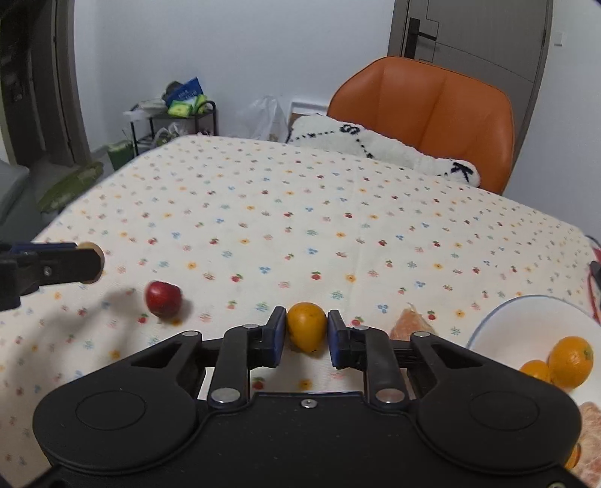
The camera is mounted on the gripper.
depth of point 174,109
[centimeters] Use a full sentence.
In this image, the depth of point 174,109 is roughly 142.5 centimeters.
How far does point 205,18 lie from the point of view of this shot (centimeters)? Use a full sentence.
Point 205,18 lies at roughly 119.6 centimeters from the camera.
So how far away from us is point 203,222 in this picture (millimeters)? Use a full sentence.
In this image, the depth of point 203,222 is roughly 239 millimeters.
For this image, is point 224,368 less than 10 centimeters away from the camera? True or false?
True.
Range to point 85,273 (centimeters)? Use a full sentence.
From the lens, point 85,273 is about 11.6 centimeters away.
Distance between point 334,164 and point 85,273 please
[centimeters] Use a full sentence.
The estimated distance from point 85,273 to point 334,164 is 30.3 centimeters.
